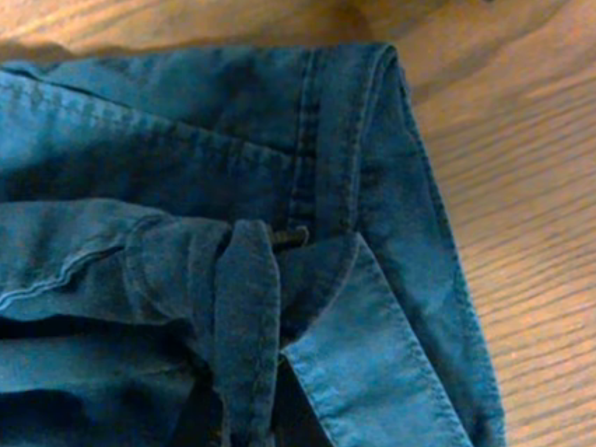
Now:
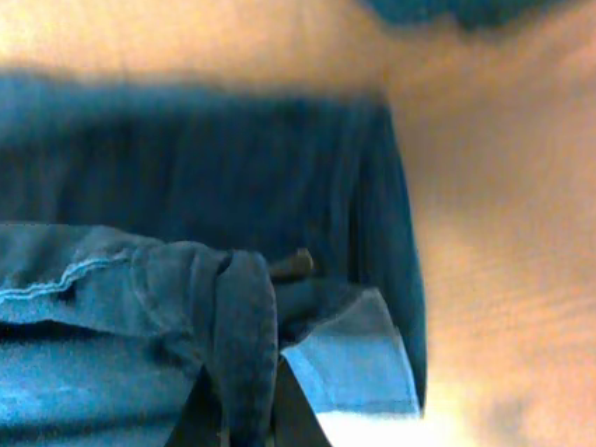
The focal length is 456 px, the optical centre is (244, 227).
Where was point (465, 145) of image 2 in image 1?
[486, 187]
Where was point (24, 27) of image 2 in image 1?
out of view
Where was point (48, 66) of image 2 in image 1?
out of view
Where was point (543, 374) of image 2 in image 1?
out of view
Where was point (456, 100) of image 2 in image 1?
[468, 103]
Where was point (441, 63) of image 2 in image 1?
[438, 33]
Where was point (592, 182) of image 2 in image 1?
out of view
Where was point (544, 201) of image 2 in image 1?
out of view
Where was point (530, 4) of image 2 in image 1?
out of view
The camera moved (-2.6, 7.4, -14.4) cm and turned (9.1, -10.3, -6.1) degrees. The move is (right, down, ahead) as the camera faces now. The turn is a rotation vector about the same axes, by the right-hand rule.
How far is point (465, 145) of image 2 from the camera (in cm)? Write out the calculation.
In image 1: (486, 187)
Lens distortion: small
Corrected for the turn = (486, 187) rotated by (-9.1, 10.3, 6.1) degrees = (604, 293)
Parallax in y = 293 − 145 = 148 px
Pixels from centre = 293 − 227 = 66 px
Depth = (focal length × move down − pixels from centre × move ahead) ÷ parallax = (456 × 7.4 − 66 × (-14.4)) ÷ 148 = (3374.4 − (-950.4)) ÷ 148 = 4324.8 ÷ 148 = 29.2 cm
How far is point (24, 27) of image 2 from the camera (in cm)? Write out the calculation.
In image 1: out of view, so can't triangulate
Depth by eye ≈ 38.2 cm
